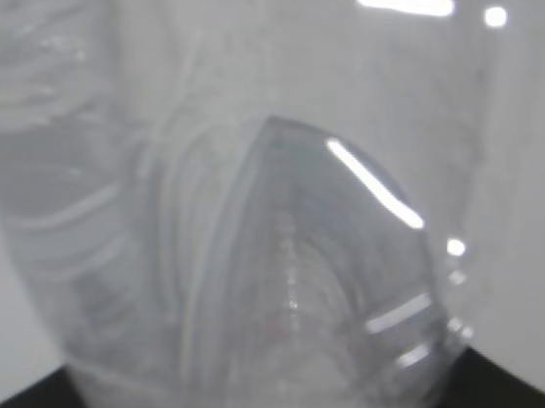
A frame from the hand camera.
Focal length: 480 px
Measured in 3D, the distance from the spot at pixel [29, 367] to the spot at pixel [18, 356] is 0.5 in.
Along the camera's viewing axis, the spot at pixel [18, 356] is 13.3 in out.
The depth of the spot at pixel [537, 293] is 12.6 in.
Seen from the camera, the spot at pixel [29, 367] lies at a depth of 13.5 in.
